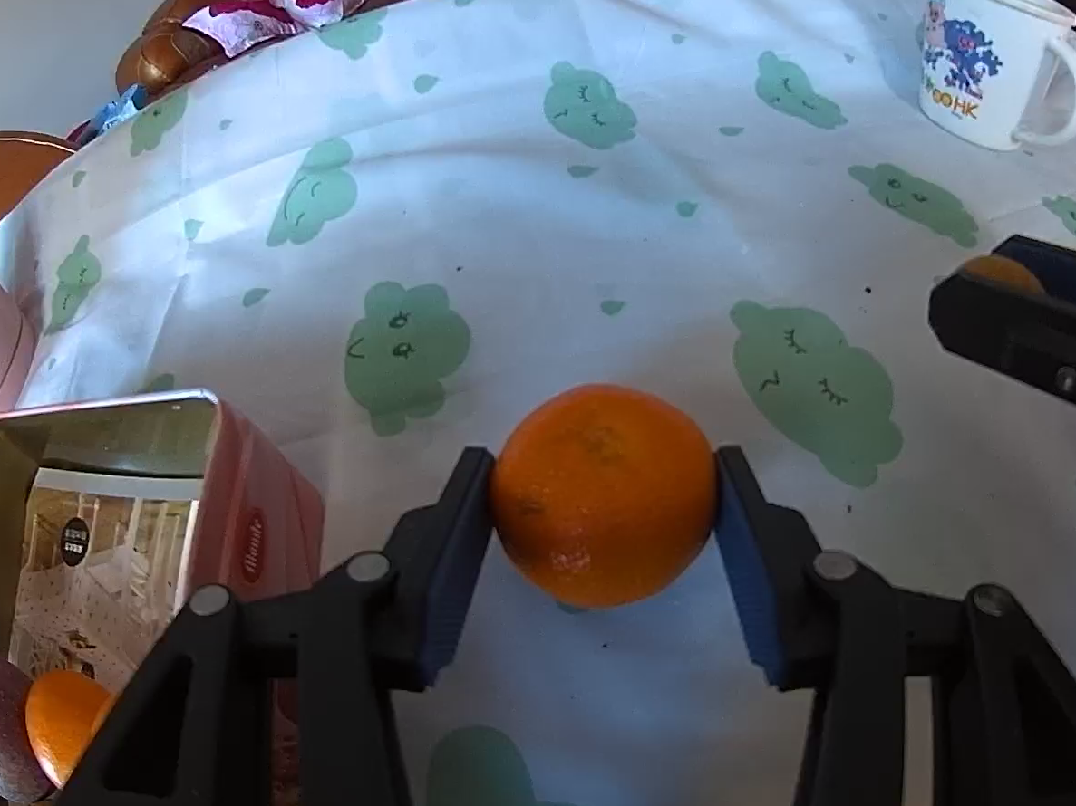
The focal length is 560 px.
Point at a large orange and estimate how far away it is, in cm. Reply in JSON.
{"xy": [605, 487], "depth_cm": 9.5}
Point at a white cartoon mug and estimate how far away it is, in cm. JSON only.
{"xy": [992, 38], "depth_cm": 20.7}
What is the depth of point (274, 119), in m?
0.245
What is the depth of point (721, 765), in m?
0.087
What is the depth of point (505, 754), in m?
0.091
